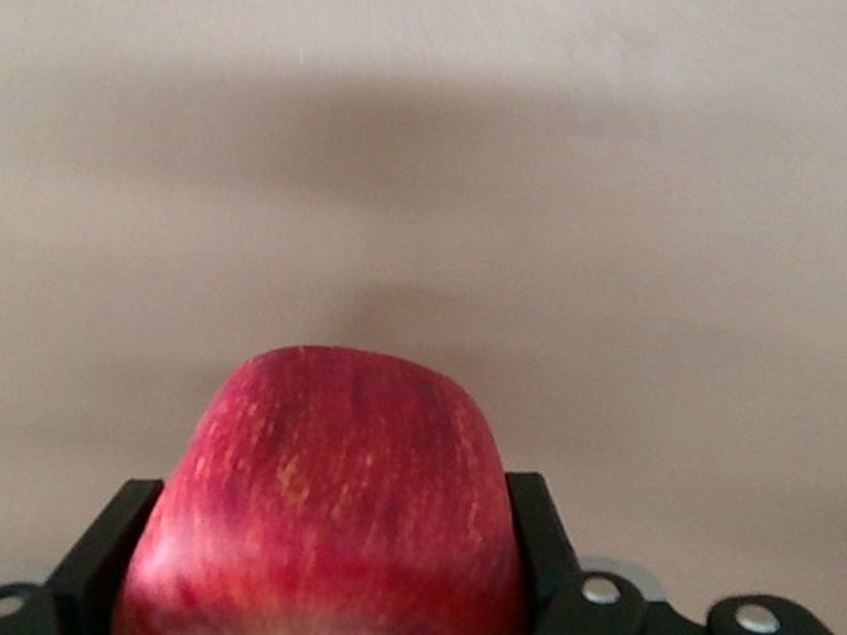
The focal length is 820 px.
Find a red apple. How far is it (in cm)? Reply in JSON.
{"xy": [326, 552], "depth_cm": 10.7}
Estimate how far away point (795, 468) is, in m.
0.237
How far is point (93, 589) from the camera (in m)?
0.122
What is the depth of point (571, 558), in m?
0.123
